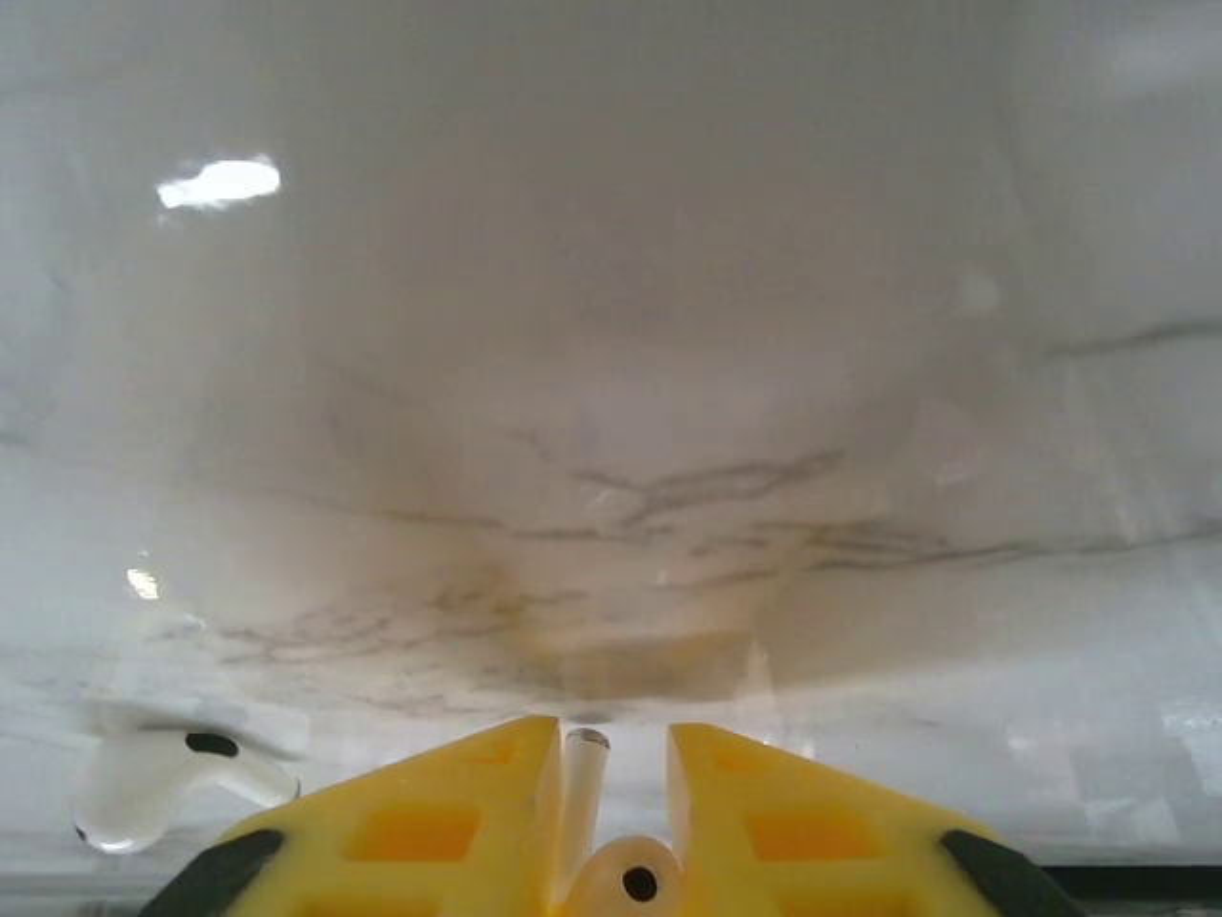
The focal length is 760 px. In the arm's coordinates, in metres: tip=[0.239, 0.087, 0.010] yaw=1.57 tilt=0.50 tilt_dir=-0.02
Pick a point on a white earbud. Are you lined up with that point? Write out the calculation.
White earbud: pixel (134, 782)
Spot straight below the gripper: (614, 716)
Error right in the picture ≈ -0.064 m
Error up in the picture ≈ -0.009 m
Picture right, in the arm's axes = (cos(yaw), sin(yaw)) = (cos(1.57), sin(1.57)) = (0.001, 1.000)
Picture up, in the arm's axes = (-sin(yaw), cos(yaw)) = (-1.000, 0.001)
Move = error right × picture right + error up × picture up = -0.064 × (0.001, 1.000) + (-0.009) × (-1.000, 0.001) = (0.009, -0.064) m
New position = tip + move = (0.239, 0.087) + (0.009, -0.064) = (0.248, 0.023) m
Distance to move = √(0.009² + (-0.064)²) = 0.065 m
Lined up (within 0.02 m)? 0.065 ≥ 0.02, so no
